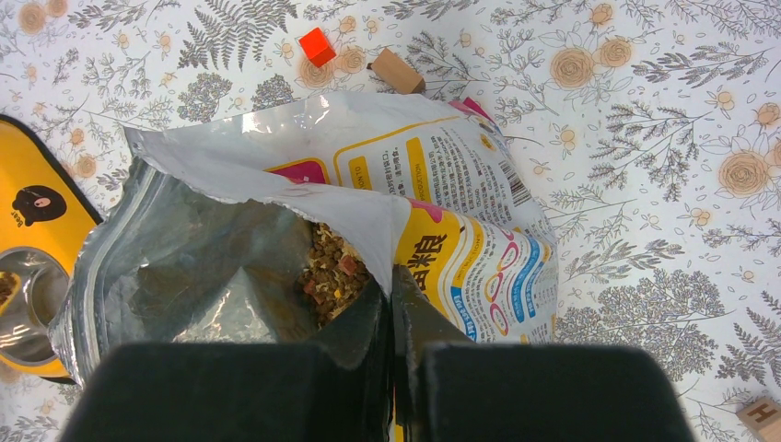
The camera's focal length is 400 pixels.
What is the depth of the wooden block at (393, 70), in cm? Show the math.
True span ≈ 5.4 cm
Endpoints: (377, 57), (419, 92)
Span in pixels = √((419 - 377)² + (92 - 57)²) = 55 px
Distance = focal length × true span / span in pixels = 400 × 5.4 / 55 = 39.3 cm
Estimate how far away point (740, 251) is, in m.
0.363
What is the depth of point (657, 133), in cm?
37.3
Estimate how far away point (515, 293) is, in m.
0.216
